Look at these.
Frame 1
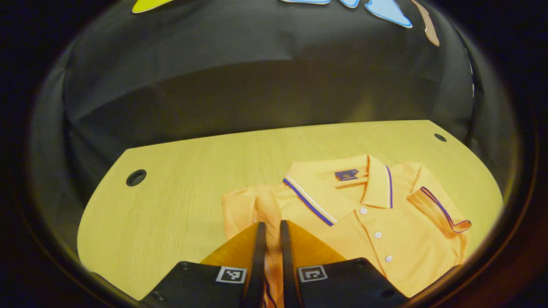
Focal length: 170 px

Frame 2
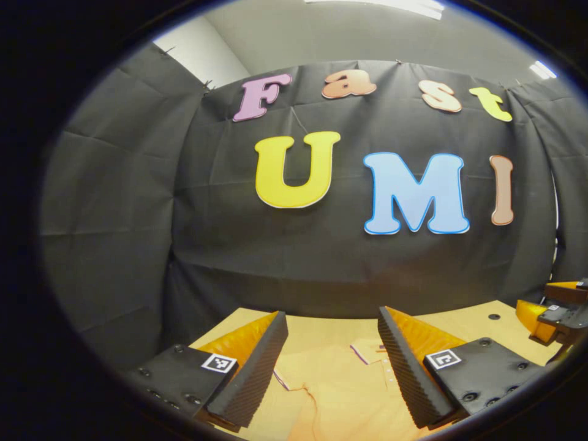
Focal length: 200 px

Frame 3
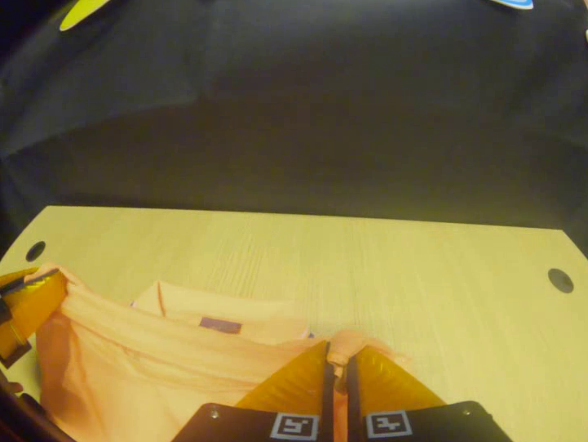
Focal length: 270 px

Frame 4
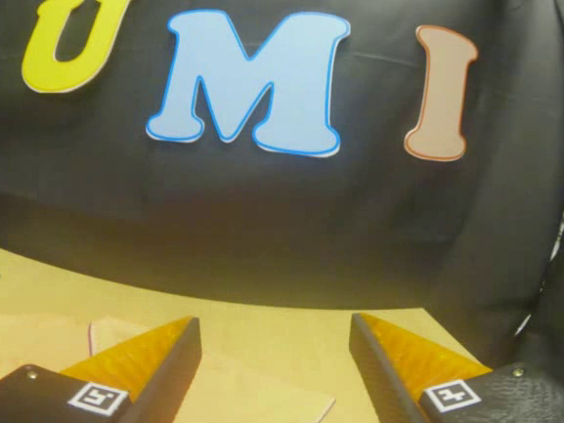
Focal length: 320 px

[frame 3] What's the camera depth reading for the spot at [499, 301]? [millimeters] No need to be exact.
Roughly 208 mm.
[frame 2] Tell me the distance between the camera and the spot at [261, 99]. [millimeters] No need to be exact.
Roughly 900 mm.
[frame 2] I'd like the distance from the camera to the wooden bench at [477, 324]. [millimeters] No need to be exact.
Roughly 355 mm.
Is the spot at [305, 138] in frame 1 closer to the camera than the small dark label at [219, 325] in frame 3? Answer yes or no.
No.
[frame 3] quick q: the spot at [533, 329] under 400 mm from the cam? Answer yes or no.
Yes.
